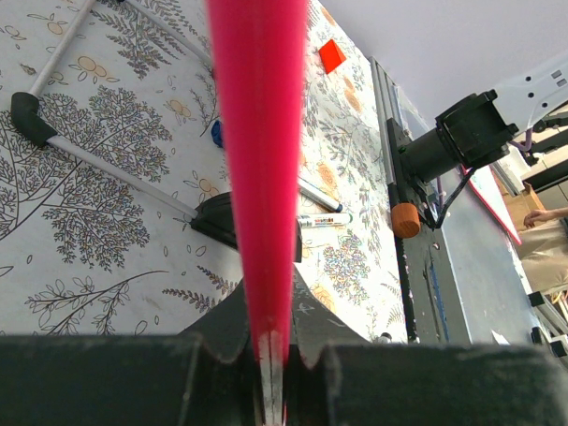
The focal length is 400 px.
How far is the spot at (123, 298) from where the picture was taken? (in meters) 0.178 m.
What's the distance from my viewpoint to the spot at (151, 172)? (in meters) 0.226 m.
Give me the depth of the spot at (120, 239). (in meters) 0.191 m.
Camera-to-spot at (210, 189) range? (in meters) 0.257 m.
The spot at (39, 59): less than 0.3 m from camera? Yes.
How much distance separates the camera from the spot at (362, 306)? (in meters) 0.328 m.
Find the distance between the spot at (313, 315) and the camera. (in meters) 0.091 m.
